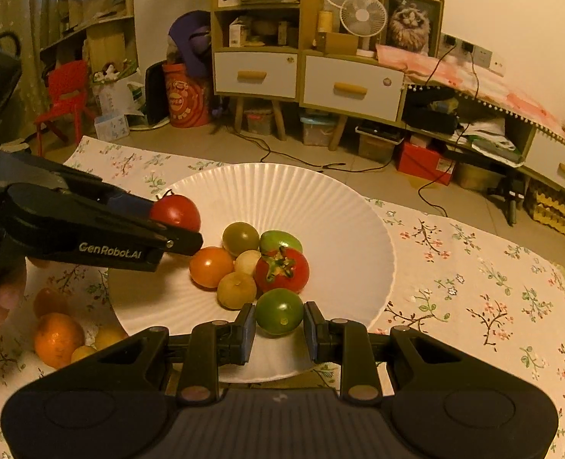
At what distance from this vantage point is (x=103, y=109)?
1.040m

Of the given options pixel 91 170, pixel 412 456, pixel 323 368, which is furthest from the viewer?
pixel 91 170

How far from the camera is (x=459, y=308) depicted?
0.160 meters

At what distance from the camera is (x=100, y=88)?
979 mm

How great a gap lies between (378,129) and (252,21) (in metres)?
0.568

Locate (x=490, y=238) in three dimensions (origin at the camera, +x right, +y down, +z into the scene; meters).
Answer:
(0.193, 0.006, 0.212)

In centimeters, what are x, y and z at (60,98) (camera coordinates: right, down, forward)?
(-103.9, -63.7, 92.7)

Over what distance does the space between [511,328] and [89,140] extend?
1.701 feet

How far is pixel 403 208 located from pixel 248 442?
9.30 inches

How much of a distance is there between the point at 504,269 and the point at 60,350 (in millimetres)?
324

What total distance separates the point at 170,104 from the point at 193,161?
0.932m

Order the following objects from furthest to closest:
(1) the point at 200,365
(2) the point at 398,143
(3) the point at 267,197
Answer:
(2) the point at 398,143
(3) the point at 267,197
(1) the point at 200,365

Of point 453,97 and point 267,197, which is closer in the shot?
point 267,197

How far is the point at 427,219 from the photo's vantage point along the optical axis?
0.228 metres

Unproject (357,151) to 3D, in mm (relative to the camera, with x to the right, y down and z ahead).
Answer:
(259, -271, 932)

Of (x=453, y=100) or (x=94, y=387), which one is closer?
(x=94, y=387)

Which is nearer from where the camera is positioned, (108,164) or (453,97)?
(108,164)

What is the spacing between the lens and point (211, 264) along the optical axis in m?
0.159

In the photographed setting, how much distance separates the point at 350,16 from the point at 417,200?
0.615 meters

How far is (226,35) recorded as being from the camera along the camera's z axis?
31.17 inches

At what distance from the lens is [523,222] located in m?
0.702

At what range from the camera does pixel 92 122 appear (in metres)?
1.054

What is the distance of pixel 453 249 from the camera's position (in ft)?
0.658
